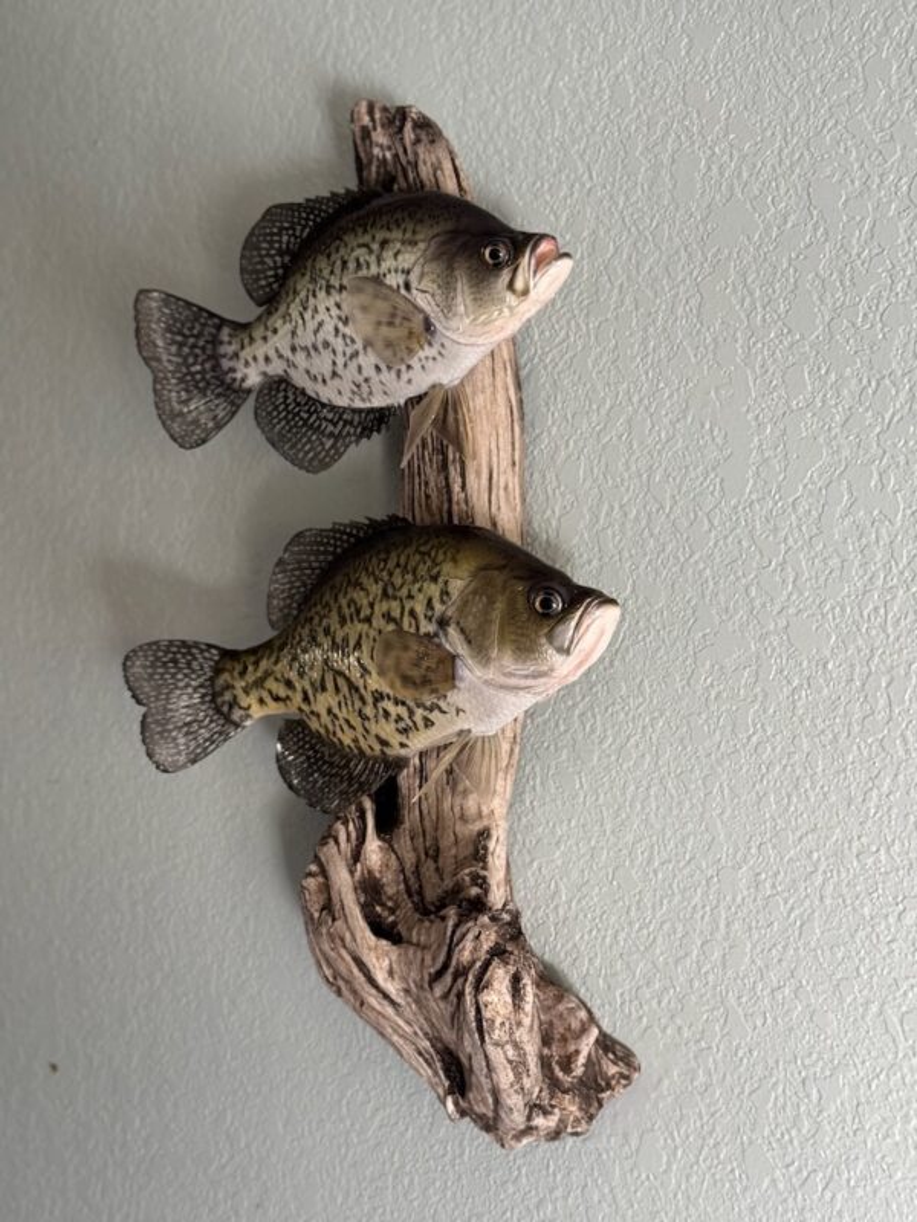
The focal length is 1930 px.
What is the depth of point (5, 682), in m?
1.673
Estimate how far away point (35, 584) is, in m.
1.657
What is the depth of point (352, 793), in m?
1.389
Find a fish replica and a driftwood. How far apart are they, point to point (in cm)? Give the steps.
Fish replica: pixel (376, 656), depth ≈ 132.8 cm
Driftwood: pixel (448, 842), depth ≈ 138.9 cm
Difference across the image ≈ 14.4 cm
Depth difference = 138.9 − 132.8 = 6.1 cm
Total distance = √(difference across the image² + depth difference²) = √(14.4² + 6.1²) = 15.6 cm
